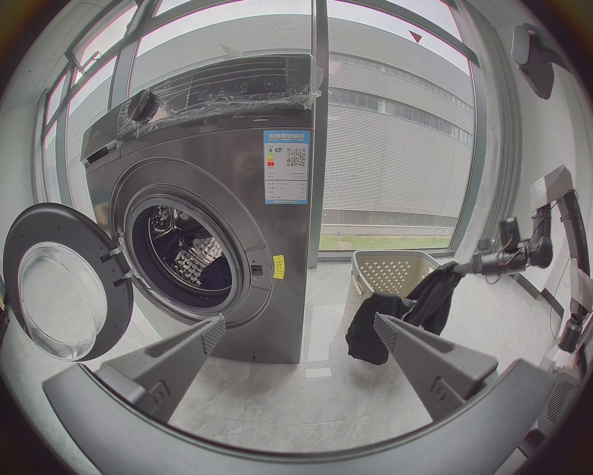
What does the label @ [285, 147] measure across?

0.07 m.

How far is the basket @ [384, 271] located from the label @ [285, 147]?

0.66 m.

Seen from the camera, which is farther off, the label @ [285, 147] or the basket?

The basket.

